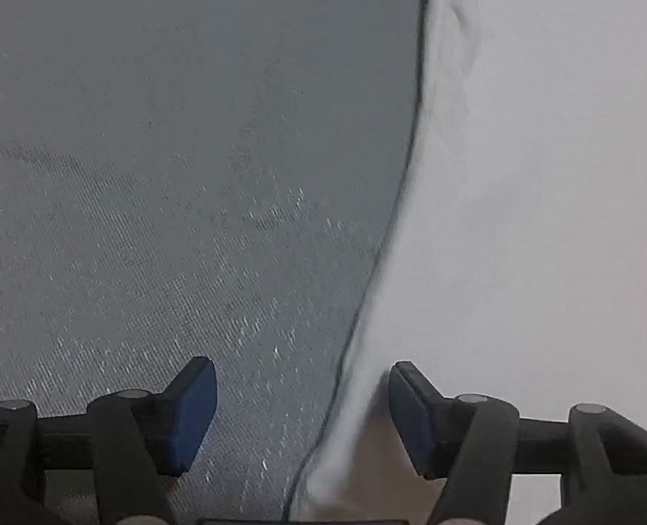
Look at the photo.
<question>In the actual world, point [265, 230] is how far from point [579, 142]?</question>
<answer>0.170 m or so.</answer>
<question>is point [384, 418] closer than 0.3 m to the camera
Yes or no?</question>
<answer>yes</answer>
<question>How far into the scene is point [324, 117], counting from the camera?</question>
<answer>Point [324, 117] sits about 0.217 m away.</answer>
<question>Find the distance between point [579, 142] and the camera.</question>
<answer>It's about 0.252 m away.</answer>
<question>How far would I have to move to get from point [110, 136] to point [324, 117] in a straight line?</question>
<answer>That's roughly 0.085 m.</answer>
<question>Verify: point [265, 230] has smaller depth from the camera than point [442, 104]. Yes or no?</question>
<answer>yes</answer>
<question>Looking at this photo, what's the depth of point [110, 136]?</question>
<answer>Roughly 0.191 m from the viewpoint.</answer>
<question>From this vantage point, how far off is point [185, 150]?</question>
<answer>About 0.196 m from the camera.</answer>
